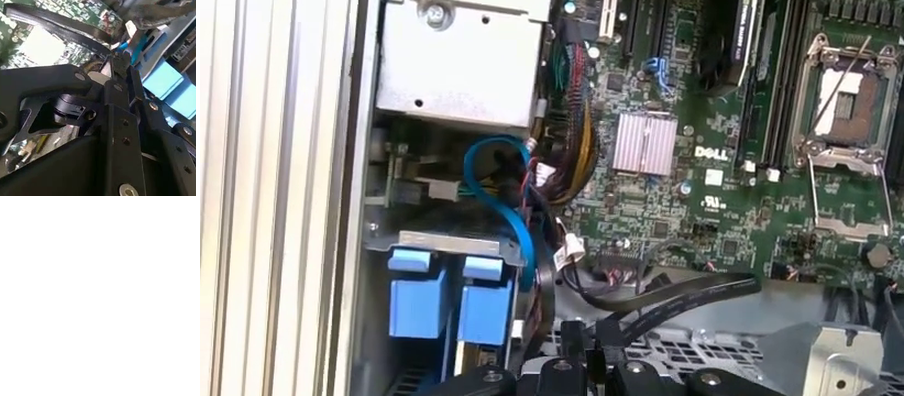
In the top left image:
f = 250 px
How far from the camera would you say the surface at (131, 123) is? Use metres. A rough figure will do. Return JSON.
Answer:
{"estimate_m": 0.09}
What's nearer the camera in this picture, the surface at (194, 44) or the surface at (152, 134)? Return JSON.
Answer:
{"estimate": "surface at (152, 134)"}
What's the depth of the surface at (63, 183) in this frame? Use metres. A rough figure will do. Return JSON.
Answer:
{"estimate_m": 0.07}
